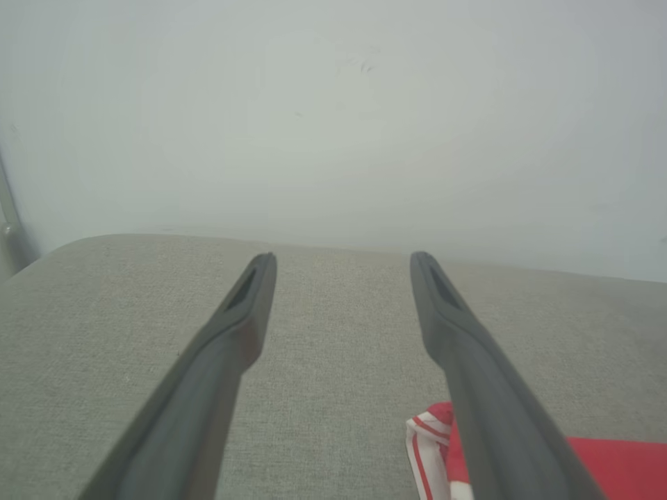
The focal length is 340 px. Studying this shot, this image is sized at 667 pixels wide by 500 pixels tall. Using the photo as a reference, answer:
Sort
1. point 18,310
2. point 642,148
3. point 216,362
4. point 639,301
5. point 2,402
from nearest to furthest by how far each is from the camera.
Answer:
point 216,362 → point 2,402 → point 18,310 → point 639,301 → point 642,148

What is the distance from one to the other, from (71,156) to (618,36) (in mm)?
1016

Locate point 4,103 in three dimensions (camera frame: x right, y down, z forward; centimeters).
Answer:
(-59.2, -26.4, 60.9)

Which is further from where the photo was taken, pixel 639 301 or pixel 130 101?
pixel 130 101

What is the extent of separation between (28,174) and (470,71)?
0.858m

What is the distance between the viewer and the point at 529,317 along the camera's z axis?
386 millimetres

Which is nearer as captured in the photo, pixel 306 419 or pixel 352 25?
pixel 306 419

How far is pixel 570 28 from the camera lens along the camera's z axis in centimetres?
52.4

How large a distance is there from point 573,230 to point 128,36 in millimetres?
928

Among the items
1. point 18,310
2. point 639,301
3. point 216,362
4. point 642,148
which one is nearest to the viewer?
point 216,362

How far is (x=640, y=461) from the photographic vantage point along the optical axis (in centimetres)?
23.4

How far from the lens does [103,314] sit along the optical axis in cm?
33.7

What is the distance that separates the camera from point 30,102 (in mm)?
606

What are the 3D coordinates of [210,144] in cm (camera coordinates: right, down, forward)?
(-22.6, -19.6, 63.5)

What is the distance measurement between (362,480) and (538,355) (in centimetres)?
22.2

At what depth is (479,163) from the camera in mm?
638

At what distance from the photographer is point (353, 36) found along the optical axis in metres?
0.543

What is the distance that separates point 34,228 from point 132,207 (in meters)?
0.232

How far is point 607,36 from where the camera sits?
52.7 cm

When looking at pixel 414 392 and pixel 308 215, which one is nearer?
pixel 414 392

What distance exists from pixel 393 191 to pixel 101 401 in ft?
1.813

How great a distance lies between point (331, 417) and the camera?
0.258 meters

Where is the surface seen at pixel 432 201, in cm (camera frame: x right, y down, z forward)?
(20.2, -10.0, 67.7)
